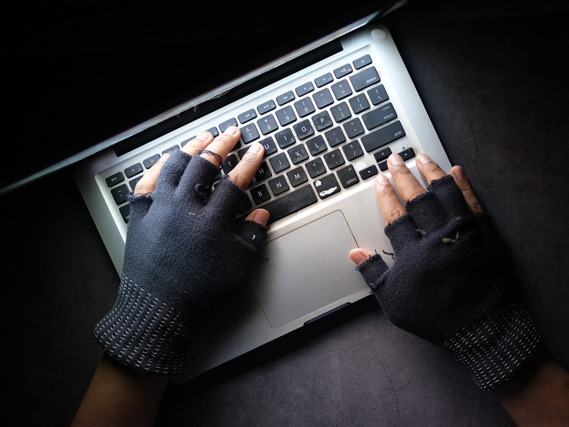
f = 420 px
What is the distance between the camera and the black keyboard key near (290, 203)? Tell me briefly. Looks like 39.7 cm.
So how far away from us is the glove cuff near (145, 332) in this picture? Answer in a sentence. That's 37.6 cm.
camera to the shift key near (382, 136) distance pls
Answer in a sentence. I'd say 39.1 cm.
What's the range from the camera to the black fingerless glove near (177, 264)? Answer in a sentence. It's 37.6 cm away.
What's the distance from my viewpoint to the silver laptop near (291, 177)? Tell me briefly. Looks like 39.6 cm.
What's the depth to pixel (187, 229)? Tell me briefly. Close to 37.9 cm.
